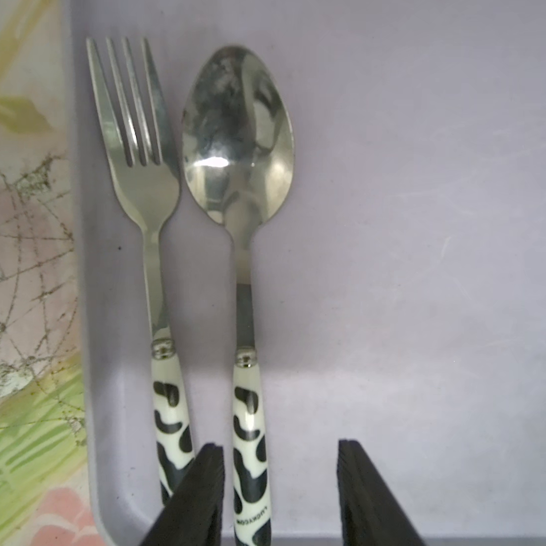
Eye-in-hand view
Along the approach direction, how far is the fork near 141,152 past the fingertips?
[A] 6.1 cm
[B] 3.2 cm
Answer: [A]
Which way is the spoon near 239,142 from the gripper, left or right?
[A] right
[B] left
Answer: [B]
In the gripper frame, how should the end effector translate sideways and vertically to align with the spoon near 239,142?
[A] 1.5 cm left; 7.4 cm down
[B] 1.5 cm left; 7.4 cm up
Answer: [B]
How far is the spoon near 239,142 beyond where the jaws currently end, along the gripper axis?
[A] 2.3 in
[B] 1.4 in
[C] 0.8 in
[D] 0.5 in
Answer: [A]
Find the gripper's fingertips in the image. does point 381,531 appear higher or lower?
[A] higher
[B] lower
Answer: [B]
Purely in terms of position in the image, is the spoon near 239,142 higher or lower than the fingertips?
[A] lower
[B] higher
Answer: [B]
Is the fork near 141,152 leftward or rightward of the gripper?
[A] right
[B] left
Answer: [B]
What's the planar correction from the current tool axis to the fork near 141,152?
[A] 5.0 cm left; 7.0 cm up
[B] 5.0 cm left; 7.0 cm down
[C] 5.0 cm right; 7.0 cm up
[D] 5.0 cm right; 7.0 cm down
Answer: [A]
